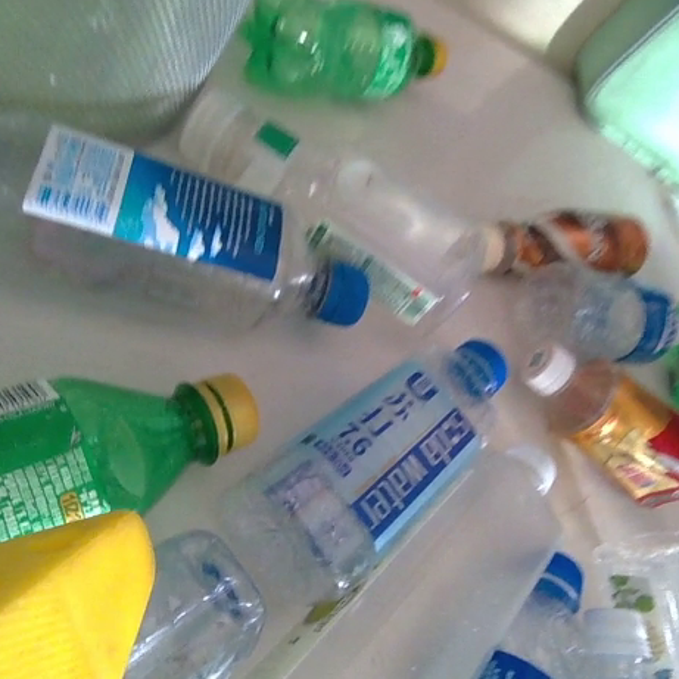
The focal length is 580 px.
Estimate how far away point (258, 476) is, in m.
0.208
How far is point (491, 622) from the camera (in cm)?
22.7
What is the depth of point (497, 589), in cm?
23.6
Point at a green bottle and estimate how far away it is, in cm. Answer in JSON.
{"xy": [346, 49], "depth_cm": 34.8}
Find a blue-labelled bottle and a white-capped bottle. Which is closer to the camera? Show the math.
Blue-labelled bottle: pixel (314, 517), depth ≈ 20.0 cm
White-capped bottle: pixel (419, 255), depth ≈ 30.4 cm
Compare the depths: 20.0 < 30.4
Closer to the camera: blue-labelled bottle
